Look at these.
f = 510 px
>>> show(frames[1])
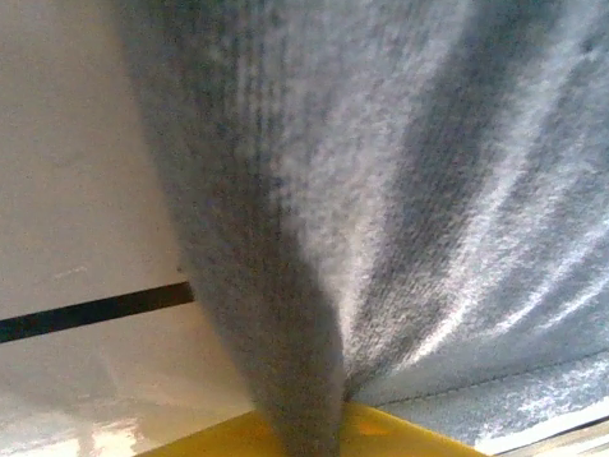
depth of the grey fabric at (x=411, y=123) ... 7 centimetres.
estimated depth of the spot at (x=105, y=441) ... 9 centimetres.
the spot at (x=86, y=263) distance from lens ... 6 centimetres.
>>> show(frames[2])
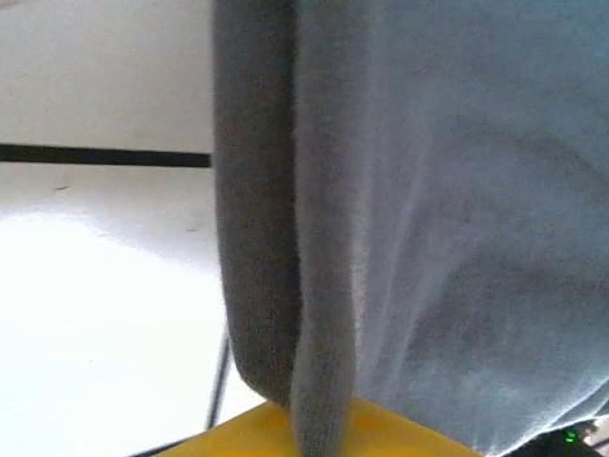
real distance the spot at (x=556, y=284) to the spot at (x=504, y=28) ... 10 centimetres.
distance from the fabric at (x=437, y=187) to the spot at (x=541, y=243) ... 6 centimetres.
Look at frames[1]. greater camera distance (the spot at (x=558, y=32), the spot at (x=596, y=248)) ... The spot at (x=596, y=248).
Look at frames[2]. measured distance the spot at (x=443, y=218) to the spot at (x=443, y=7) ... 7 centimetres.
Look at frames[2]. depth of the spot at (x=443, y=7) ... 14 centimetres.
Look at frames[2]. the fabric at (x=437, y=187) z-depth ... 16 centimetres.
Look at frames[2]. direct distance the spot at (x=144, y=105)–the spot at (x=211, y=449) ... 8 centimetres.
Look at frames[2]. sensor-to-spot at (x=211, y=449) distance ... 7 centimetres.
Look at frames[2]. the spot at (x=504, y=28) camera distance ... 15 centimetres.
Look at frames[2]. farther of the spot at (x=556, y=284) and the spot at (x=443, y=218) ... The spot at (x=556, y=284).
